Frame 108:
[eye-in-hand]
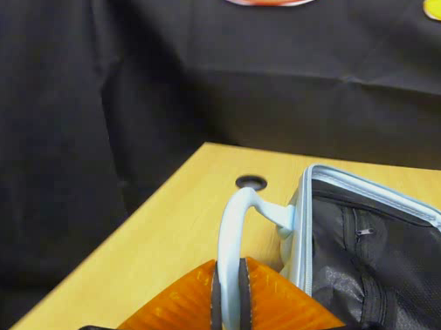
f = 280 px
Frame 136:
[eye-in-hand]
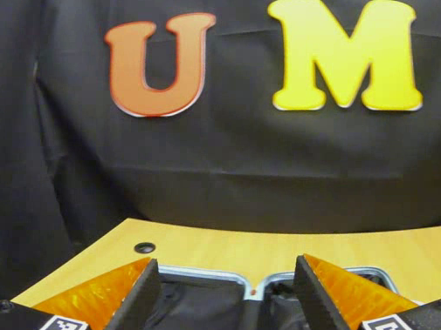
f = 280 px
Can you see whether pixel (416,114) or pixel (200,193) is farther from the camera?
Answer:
pixel (200,193)
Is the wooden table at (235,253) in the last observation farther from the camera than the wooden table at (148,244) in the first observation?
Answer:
yes
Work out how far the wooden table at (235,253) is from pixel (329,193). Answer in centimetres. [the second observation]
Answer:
25.8
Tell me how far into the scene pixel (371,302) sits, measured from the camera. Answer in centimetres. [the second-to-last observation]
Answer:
18.7
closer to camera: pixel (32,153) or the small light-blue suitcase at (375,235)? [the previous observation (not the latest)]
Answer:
small light-blue suitcase at (375,235)
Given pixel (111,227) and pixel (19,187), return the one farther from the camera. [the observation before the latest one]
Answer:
pixel (111,227)
